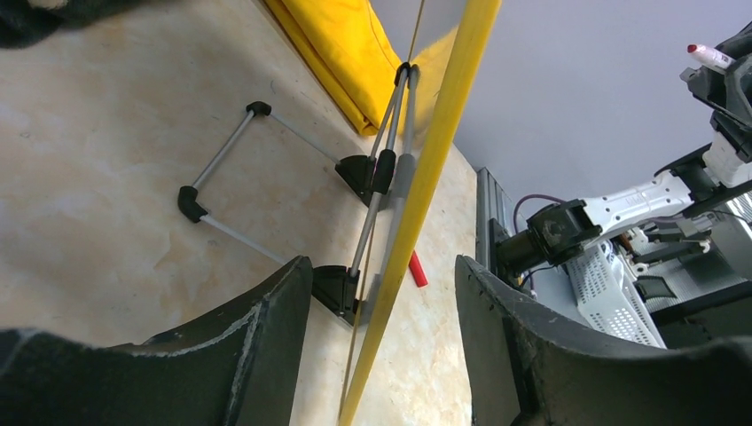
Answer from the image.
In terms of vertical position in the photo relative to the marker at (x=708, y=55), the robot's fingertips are further down.
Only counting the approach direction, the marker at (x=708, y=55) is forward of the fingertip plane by 0.145 m.
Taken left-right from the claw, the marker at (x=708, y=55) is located 0.202 m to the right.
